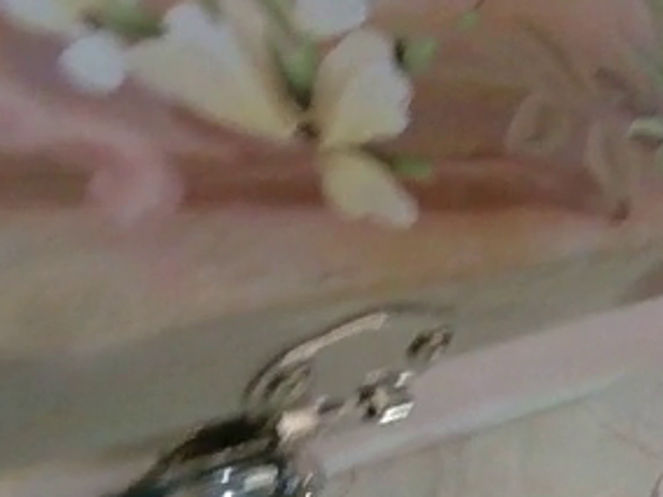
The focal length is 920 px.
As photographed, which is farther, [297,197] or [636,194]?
[636,194]

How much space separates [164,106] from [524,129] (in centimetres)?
3.8

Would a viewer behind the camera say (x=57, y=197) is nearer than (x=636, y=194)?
Yes

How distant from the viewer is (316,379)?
0.085m

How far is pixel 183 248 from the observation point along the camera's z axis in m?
0.068

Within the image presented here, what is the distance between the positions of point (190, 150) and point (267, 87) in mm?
11

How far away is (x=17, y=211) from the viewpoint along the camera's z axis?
6.4 centimetres

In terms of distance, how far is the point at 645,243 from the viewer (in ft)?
0.311

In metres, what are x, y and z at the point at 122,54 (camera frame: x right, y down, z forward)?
(-0.017, -0.015, 0.076)

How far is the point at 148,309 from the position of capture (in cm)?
6.5

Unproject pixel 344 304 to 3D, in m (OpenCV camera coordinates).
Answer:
(0.001, 0.005, 0.074)

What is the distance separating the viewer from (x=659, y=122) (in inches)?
4.18

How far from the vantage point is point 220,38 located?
0.269ft

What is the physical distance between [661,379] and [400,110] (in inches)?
5.92

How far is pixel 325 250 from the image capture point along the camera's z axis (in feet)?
0.244

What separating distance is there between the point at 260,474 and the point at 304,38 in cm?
4.3

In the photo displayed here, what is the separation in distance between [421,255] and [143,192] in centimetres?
2.4

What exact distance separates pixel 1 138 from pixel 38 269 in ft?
0.035

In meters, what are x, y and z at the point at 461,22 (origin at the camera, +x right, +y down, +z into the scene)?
(0.014, -0.023, 0.099)

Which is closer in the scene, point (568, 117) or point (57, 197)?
point (57, 197)

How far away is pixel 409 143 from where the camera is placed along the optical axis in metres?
0.086
